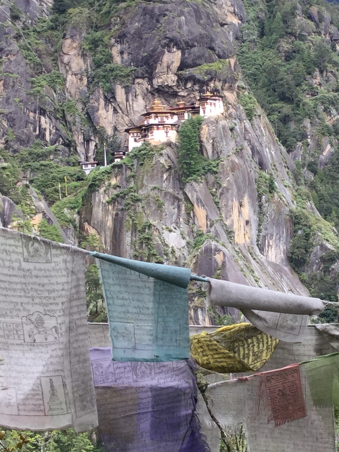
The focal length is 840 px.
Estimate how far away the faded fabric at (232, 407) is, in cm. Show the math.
Edge pixels: (232, 379), (232, 432)
Physical span ≈ 26.4 cm
Span in the image = 432 − 379 = 53 px
Distance from the camera = focal length × physical span / span in the image = 840 × 26.4 / 53 = 418.4 cm
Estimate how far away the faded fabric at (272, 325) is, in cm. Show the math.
Edge pixels: (244, 314), (308, 321)
Physical span ≈ 27.4 cm
Span in the image = √((308 − 244)² + (321 − 314)²) = 64 px
Distance from the camera = focal length × physical span / span in the image = 840 × 27.4 / 64 = 359.6 cm
